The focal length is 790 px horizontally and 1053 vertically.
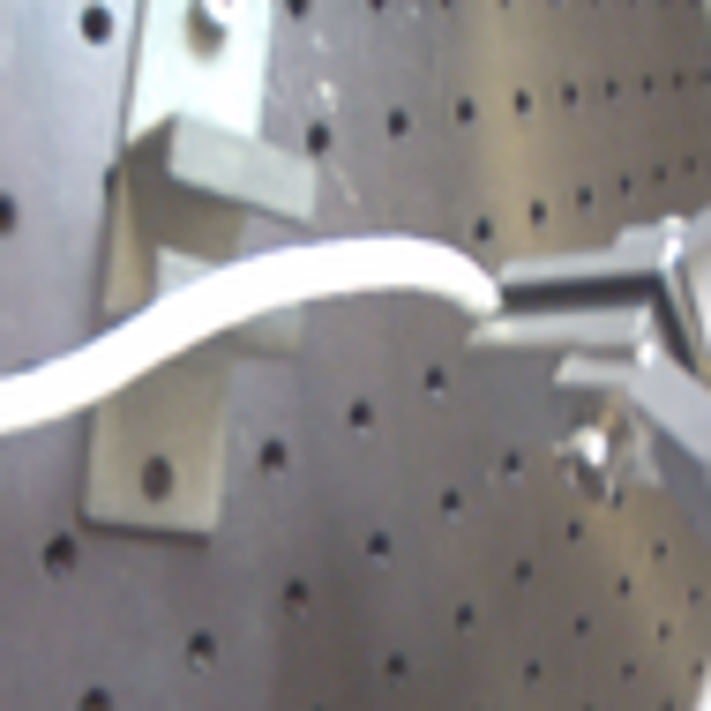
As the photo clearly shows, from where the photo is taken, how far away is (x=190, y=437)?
15.5 cm

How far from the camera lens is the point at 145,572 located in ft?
0.501

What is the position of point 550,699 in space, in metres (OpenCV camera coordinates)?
(0.061, 0.081, 0.234)

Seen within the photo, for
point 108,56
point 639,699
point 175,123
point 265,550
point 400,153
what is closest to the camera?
point 175,123

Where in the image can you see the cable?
[250, 288]

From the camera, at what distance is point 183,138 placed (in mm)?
127

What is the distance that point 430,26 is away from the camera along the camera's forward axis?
0.201 metres

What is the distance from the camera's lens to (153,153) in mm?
134

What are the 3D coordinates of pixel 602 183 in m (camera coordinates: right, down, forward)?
(0.082, -0.043, 0.250)

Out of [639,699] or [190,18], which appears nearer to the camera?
[190,18]

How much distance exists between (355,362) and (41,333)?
0.075 metres

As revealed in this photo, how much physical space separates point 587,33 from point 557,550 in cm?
12.7

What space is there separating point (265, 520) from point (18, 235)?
70mm

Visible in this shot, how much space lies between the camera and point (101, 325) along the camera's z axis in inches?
5.74

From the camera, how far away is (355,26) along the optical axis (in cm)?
18.6

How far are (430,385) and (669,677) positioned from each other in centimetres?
15.5

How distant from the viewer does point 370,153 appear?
0.618 feet

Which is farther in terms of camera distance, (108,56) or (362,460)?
(362,460)

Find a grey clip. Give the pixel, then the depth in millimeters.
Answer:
(243, 168), 134 millimeters
